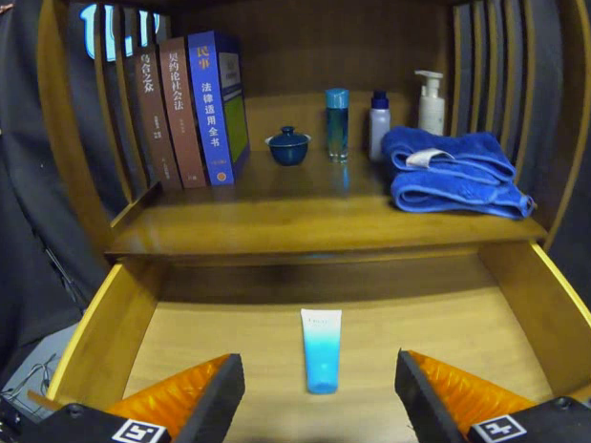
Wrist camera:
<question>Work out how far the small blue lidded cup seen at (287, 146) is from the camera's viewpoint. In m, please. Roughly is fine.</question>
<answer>0.47</answer>
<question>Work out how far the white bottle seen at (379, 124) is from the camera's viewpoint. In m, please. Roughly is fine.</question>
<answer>0.46</answer>
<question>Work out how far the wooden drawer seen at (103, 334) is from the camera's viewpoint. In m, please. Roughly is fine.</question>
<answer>0.26</answer>
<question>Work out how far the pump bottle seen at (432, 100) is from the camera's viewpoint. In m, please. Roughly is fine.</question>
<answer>0.45</answer>
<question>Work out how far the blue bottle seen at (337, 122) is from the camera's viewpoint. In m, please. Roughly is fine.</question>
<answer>0.47</answer>
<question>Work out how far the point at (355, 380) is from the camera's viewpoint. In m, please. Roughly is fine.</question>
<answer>0.27</answer>
